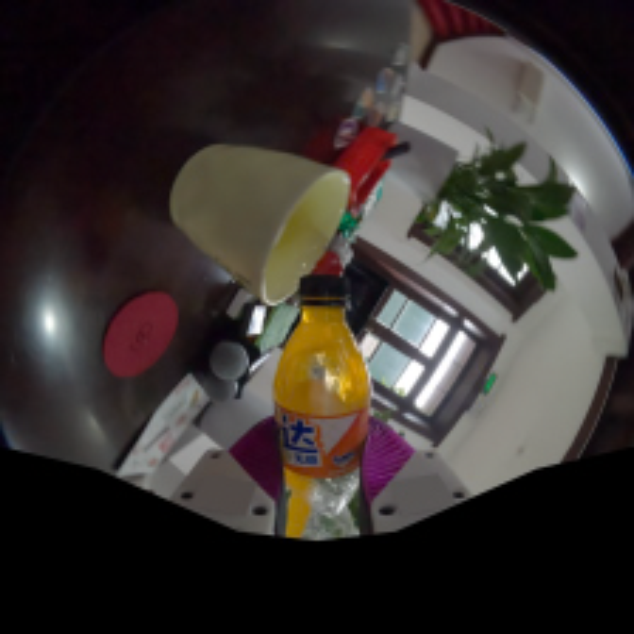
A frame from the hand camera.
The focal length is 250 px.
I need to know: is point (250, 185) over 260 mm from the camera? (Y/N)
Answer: N
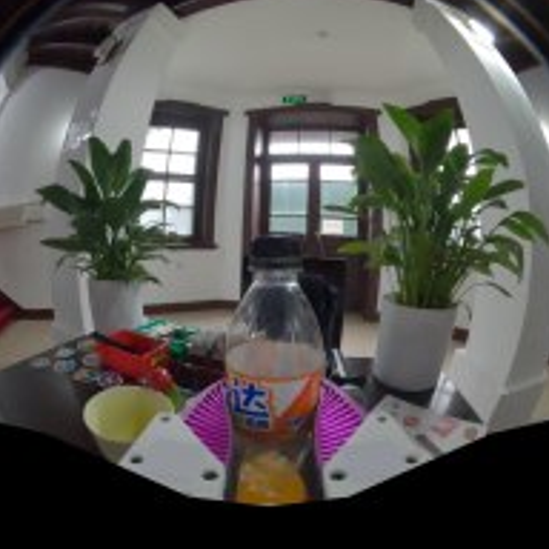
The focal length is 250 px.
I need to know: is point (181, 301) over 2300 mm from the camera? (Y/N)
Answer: Y
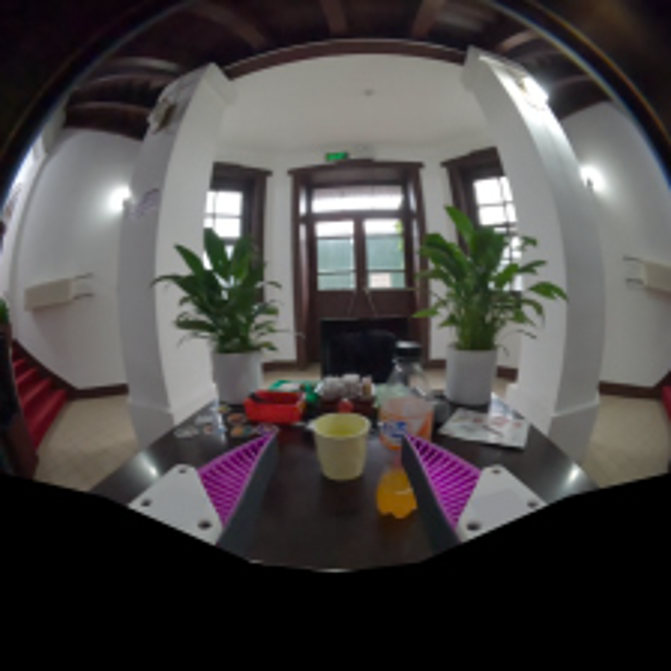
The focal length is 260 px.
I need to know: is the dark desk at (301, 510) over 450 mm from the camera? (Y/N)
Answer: N
